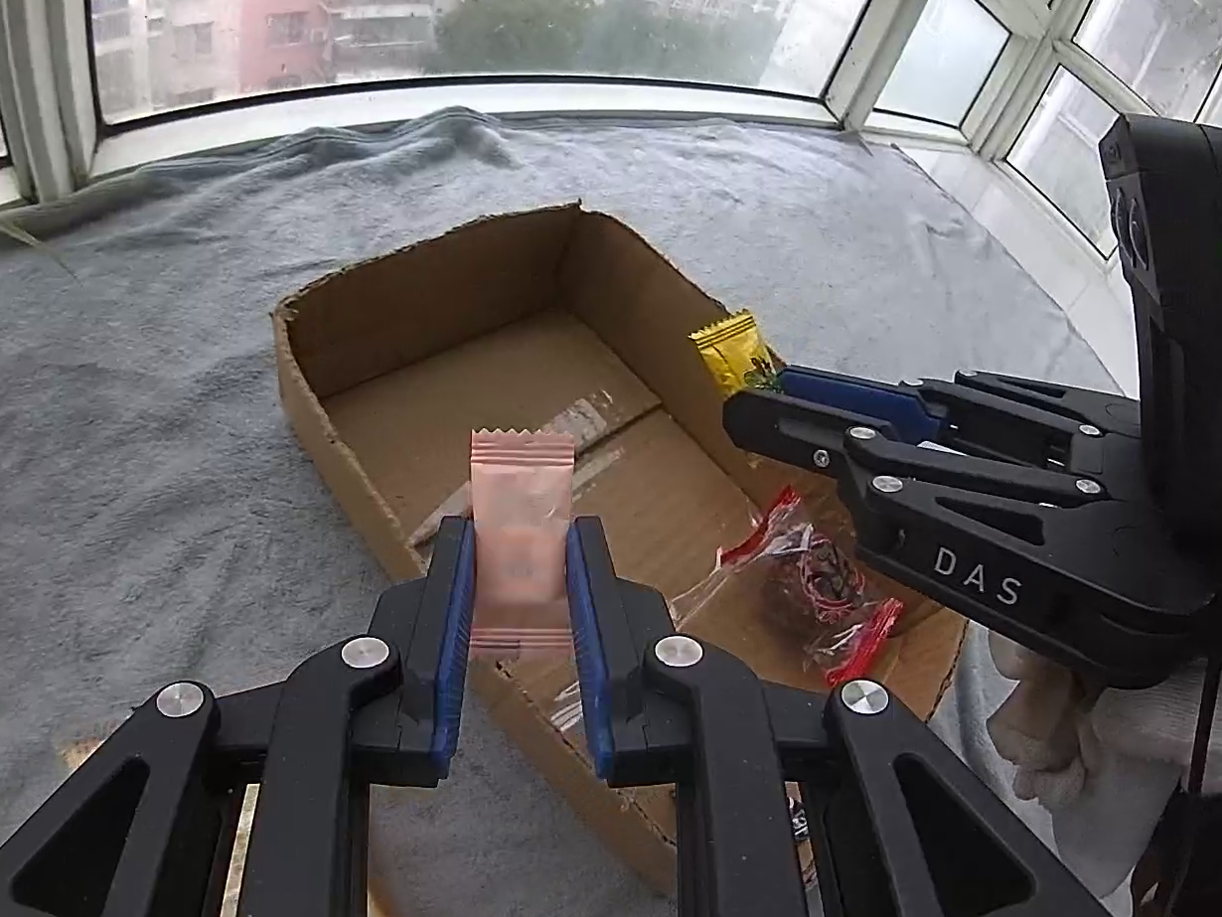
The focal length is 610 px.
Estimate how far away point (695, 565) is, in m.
0.241
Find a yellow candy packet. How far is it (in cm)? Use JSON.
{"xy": [739, 361], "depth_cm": 18.6}
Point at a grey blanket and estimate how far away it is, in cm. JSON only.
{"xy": [98, 518], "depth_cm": 19.5}
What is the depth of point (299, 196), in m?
0.346
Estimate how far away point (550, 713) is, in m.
0.188
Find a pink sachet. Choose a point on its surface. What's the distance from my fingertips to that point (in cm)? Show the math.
Where the fingertips would meet: at (519, 537), depth ~ 13.1 cm
Pink sachet: at (519, 469), depth ~ 12.8 cm
Forward = object depth - fingertip depth = 12.8 - 13.1 = -0.3 cm
Right of the fingertips ~ 0.0 cm
Down from the fingertips ~ -1.6 cm
Straight-line distance = sqrt(forward**2 + right**2 + down**2) = sqrt((-0.3)**2 + 0.0**2 + (-1.6)**2) = 1.6 cm
